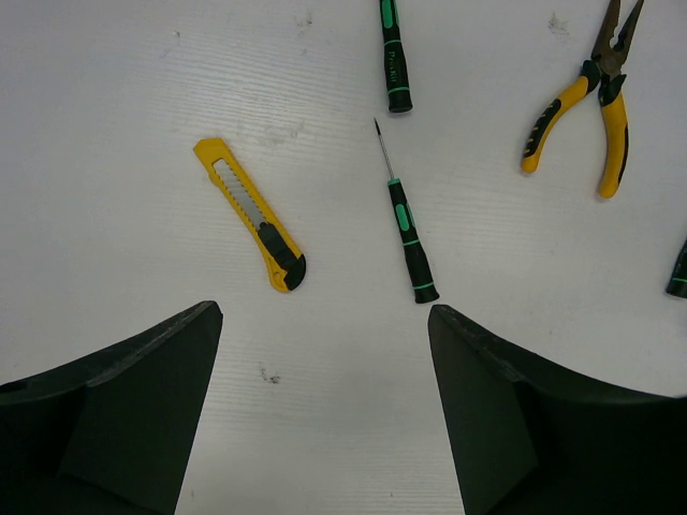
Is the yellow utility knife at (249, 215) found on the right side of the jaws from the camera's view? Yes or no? no
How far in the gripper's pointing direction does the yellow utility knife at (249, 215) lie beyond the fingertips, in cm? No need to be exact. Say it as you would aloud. fifteen centimetres
